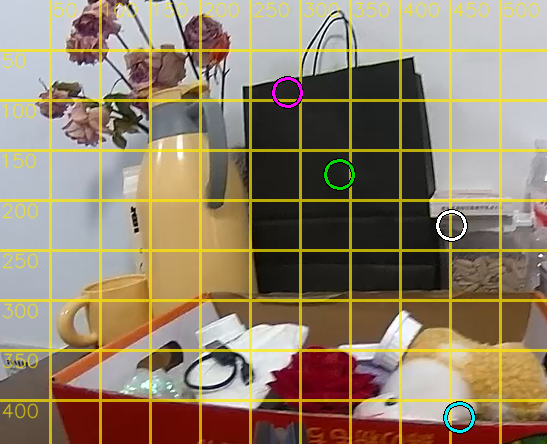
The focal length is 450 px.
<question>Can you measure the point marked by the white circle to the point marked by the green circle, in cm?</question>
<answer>Roughly 15.9 cm.</answer>
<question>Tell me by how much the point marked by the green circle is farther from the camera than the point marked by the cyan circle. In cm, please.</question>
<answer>Roughly 39.5 cm.</answer>
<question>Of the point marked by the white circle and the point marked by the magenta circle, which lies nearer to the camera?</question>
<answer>The point marked by the white circle.</answer>
